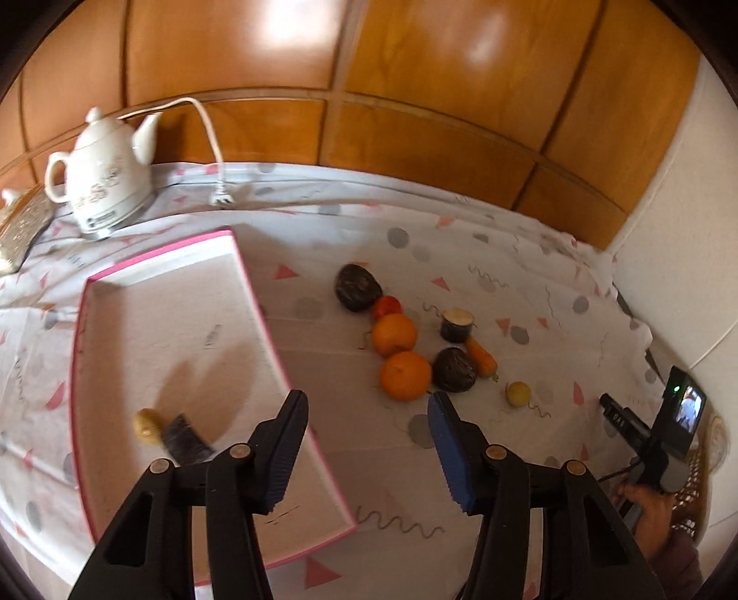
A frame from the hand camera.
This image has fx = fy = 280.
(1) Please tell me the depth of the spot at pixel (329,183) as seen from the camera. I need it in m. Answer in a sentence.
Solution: The distance between the lens and the spot at pixel (329,183) is 0.399 metres.
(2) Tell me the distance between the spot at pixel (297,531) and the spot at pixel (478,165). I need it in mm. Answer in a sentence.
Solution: The distance of the spot at pixel (297,531) from the spot at pixel (478,165) is about 554 millimetres.
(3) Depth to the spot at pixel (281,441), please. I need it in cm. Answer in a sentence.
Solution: In this image, the depth of the spot at pixel (281,441) is roughly 8.0 centimetres.
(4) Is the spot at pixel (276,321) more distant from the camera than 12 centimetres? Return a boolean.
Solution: true
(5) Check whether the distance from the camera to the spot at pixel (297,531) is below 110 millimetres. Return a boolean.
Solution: false
